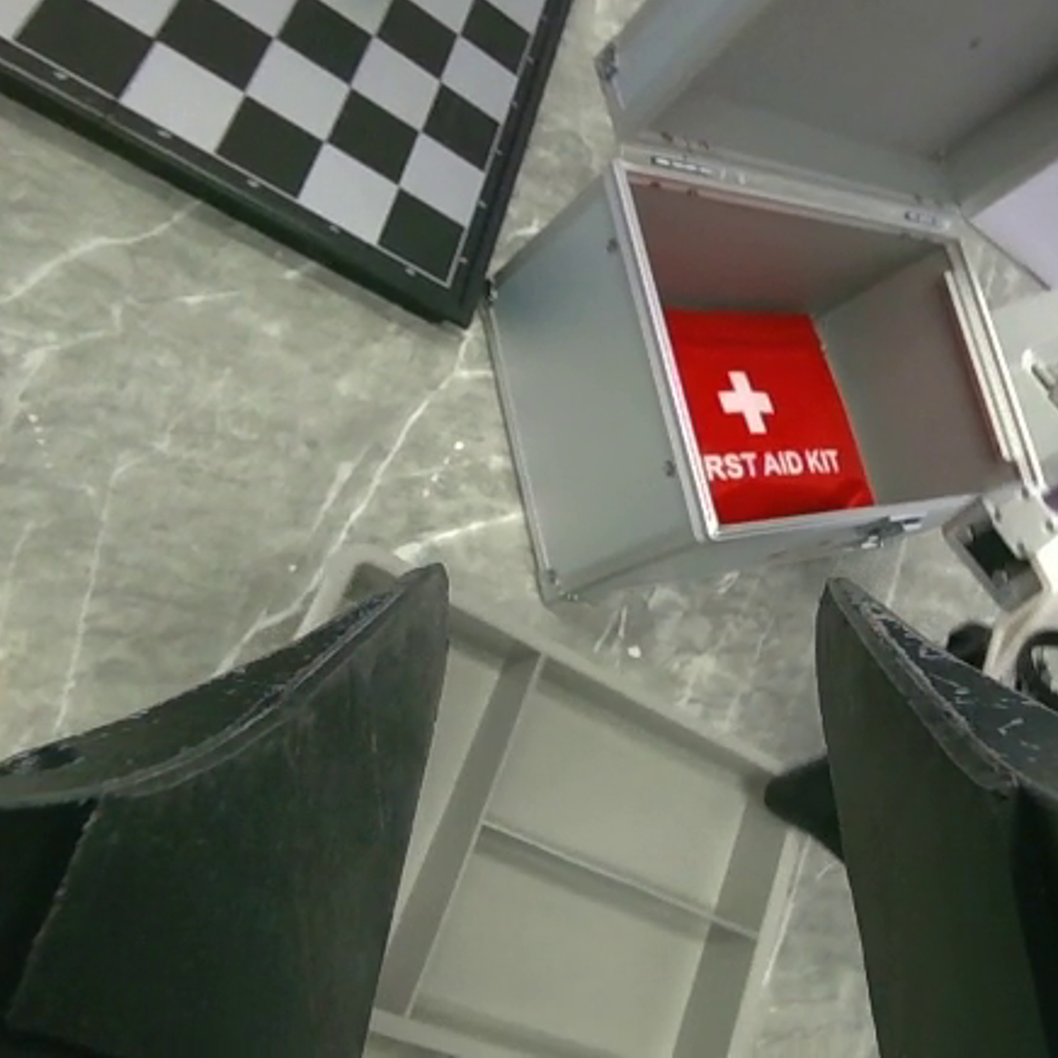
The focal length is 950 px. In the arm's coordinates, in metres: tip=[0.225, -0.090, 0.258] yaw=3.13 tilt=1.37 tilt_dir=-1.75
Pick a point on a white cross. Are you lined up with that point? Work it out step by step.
White cross: at (738, 401)
Going straight down, the gripper lands at: (194, 756)
Offset right in the picture ≈ 0.219 m
Offset up in the picture ≈ 0.202 m
Picture right, in the arm's axes = (cos(yaw), sin(yaw)) = (cos(3.13), sin(3.13)) = (-1.000, 0.012)
Picture up, in the arm's axes = (-sin(yaw), cos(yaw)) = (-0.012, -1.000)
Move = offset right * picture right + offset up * picture up = 0.219 * (-1.000, 0.012) + 0.202 * (-0.012, -1.000) = (-0.221, -0.199) m
Goal = tip + move = (0.225, -0.090) + (-0.221, -0.199) = (0.004, -0.289) m
Length of the move = sqrt((-0.221)^2 + (-0.199)^2) = 0.297 m
Lined up (within 0.02 m)? 0.297 >= 0.02, so no
